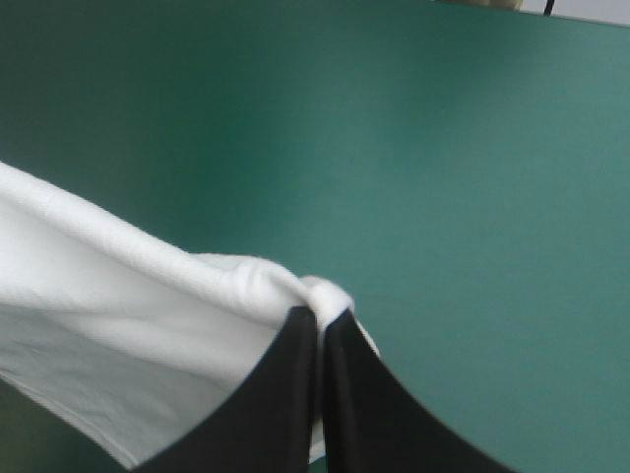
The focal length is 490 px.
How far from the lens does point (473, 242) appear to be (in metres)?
0.430

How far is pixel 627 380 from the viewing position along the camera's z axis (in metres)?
0.383

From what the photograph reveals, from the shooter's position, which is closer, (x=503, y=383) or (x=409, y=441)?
(x=409, y=441)

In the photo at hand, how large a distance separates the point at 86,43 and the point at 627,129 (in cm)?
55.4

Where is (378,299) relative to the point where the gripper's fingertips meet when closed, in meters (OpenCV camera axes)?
(0.054, 0.041, 0.294)

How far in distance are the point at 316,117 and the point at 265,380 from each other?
419 millimetres

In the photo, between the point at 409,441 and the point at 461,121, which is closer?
the point at 409,441

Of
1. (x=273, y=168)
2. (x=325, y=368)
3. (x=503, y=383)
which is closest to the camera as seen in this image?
(x=325, y=368)

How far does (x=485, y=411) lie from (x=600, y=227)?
7.52 inches

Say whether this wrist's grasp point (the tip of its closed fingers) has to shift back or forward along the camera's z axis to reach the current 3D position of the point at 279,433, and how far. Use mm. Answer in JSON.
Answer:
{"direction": "back", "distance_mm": 54}

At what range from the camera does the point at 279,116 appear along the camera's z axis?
0.487 metres

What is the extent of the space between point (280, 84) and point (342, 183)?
0.129m

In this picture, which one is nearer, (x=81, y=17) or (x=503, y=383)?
(x=503, y=383)

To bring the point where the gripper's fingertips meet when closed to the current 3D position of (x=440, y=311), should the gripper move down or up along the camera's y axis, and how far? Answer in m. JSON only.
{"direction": "down", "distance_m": 0.050}

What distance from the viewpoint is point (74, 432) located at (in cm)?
38.8

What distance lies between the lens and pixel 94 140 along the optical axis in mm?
485

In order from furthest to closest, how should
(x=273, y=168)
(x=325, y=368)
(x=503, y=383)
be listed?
(x=273, y=168)
(x=503, y=383)
(x=325, y=368)

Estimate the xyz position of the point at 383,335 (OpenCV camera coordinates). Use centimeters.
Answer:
(5.8, 10.1, 40.5)

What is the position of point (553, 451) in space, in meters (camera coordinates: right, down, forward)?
(0.180, 0.178, 0.368)

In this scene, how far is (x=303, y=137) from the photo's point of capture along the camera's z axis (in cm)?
47.7

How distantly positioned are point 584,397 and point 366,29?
15.64 inches

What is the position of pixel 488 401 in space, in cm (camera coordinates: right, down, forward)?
(13.7, 14.7, 38.3)

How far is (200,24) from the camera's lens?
20.94 inches

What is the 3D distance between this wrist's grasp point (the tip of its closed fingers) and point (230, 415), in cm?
5.1

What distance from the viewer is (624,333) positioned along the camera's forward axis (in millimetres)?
397

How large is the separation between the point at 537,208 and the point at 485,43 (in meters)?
0.184

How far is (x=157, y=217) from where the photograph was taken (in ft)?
1.487
